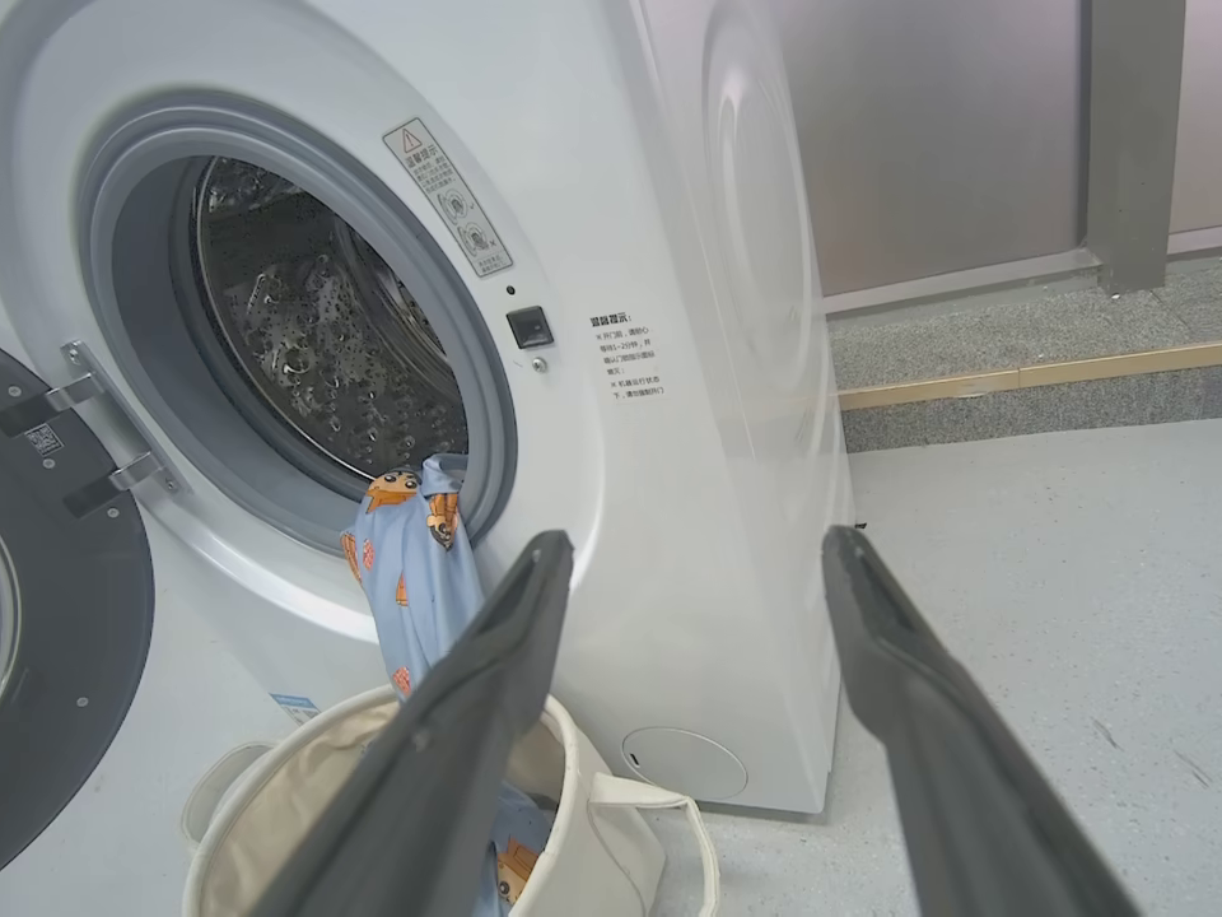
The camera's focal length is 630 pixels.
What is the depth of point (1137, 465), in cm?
86.6
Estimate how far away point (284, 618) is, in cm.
58.6
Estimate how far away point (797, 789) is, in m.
0.515
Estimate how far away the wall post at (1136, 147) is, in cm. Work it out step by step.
Real size ≈ 13.9 cm
Opposite edges: (1080, 147), (1175, 148)
Apparent size = √((1175 - 1080)² + (148 - 147)²) = 95 px
Depth = focal length × real size / apparent size = 630 × 13.9 / 95 = 92.2 cm
